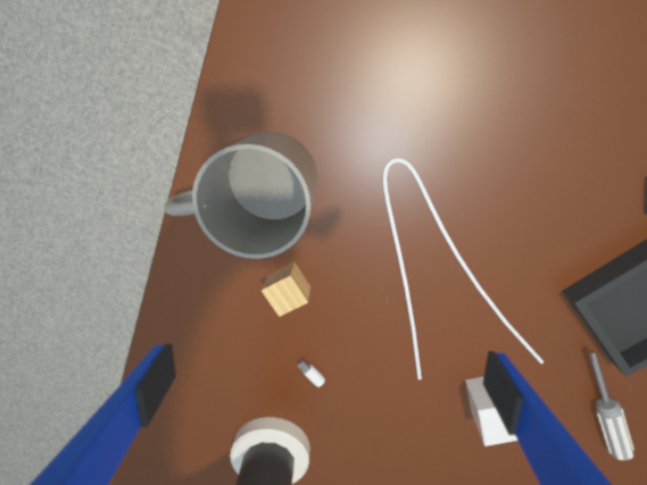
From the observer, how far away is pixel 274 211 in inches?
14.54

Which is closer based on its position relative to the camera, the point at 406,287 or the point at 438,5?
the point at 438,5

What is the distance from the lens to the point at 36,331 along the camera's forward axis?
1.232 m

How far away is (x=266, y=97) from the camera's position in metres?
0.336

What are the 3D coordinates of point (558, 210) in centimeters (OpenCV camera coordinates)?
(21.8, -2.9, 36.0)

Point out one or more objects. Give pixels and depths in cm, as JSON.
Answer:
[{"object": "plug", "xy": [310, 373], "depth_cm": 42.4}, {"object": "screwdriver", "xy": [612, 418], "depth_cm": 41.6}, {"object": "mug", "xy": [253, 195], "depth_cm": 36.5}, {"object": "cube", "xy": [287, 289], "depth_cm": 36.7}, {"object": "tray", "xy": [645, 300], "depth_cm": 38.5}]

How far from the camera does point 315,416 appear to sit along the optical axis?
461mm

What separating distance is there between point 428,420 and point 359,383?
0.094 meters

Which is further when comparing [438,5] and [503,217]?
[503,217]

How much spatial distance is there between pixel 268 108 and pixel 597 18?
0.273 meters

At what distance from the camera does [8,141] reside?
102.4 cm

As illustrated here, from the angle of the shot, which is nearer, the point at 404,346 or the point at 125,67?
the point at 404,346

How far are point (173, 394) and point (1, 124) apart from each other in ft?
3.161

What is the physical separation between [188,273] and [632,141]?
0.426m

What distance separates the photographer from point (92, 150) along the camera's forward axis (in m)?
1.022

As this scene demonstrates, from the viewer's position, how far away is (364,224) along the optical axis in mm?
374

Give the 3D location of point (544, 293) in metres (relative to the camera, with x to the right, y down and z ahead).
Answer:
(0.220, 0.051, 0.391)

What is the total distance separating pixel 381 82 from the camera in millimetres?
327
